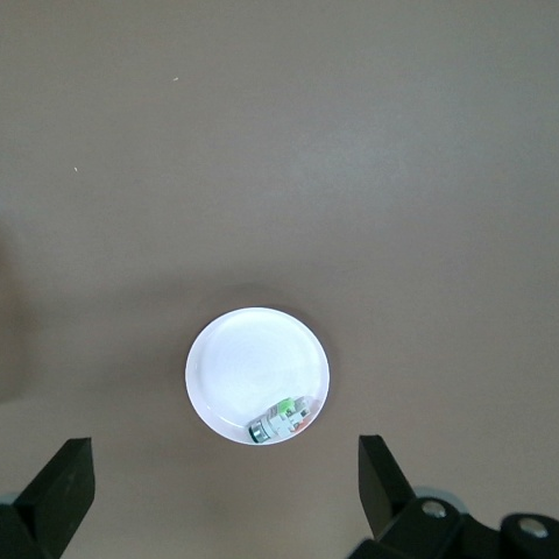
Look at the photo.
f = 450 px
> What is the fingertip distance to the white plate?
17 in
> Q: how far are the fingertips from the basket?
I can't tell, because I don't see any basket.
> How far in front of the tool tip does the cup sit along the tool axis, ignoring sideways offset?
I can't see the cup here.
